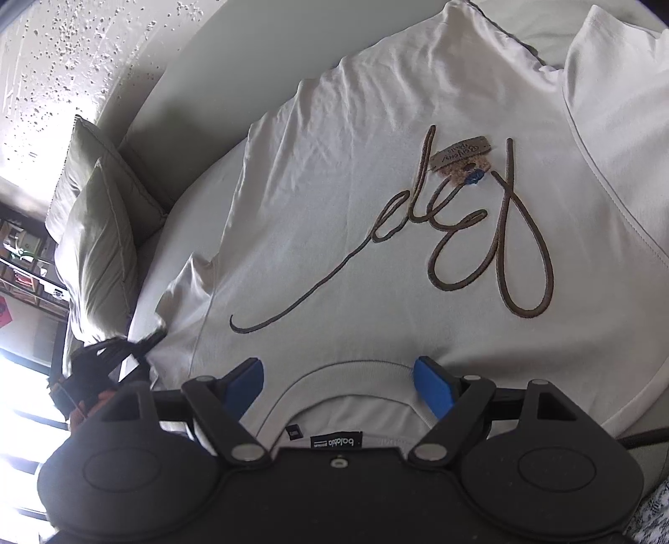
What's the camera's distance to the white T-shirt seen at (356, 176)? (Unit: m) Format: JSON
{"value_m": 0.263}
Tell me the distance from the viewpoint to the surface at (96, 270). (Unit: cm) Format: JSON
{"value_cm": 61.5}
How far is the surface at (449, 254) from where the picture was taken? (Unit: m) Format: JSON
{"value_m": 0.166}
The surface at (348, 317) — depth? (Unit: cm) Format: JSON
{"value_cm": 19.1}
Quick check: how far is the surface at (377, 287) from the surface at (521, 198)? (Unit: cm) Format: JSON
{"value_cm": 10.2}
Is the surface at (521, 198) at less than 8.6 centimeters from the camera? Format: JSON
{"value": false}
